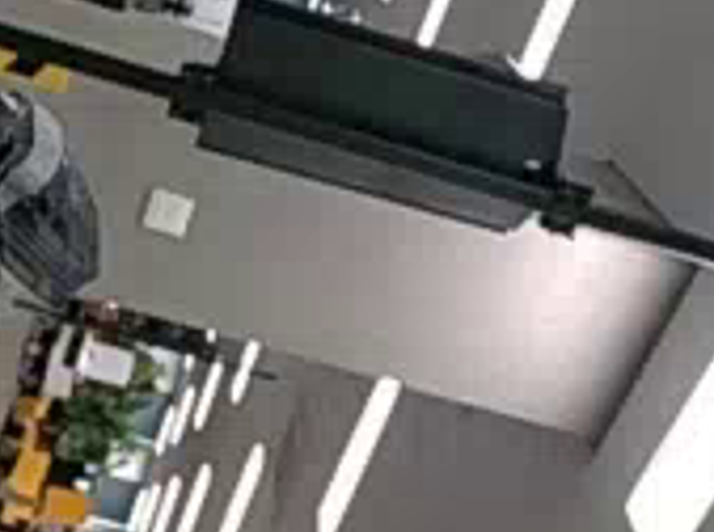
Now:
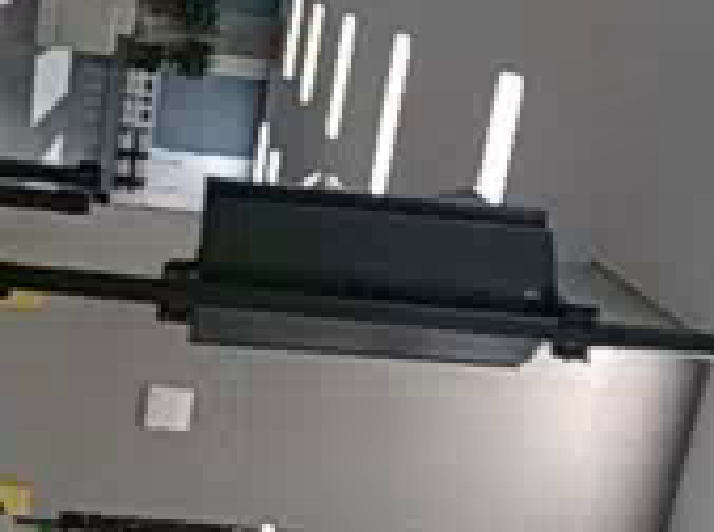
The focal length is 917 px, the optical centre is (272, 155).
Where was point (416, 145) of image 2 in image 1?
[464, 23]
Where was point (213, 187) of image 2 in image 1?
[245, 1]
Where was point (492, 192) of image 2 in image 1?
[527, 73]
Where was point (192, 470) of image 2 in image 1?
[184, 277]
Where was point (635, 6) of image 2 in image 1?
out of view
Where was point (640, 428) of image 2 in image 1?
[613, 321]
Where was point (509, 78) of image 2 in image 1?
out of view
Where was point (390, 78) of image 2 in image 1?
out of view
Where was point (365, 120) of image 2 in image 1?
out of view
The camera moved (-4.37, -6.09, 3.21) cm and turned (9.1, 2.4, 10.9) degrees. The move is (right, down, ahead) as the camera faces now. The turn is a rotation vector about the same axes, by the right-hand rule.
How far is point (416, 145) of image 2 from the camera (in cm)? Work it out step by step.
Same point in image 1: (464, 23)
Lens distortion: small
Without the rotation = (464, 23) rotated by (-9.1, -2.4, -10.9) degrees = (408, 140)
Parallax in x = 408 − 416 = -8 px, too small to triangulate
Depth ≈ 593.0 cm
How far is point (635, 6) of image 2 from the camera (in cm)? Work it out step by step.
Same point in image 1: out of view, so can't triangulate
Depth ≈ 329.1 cm
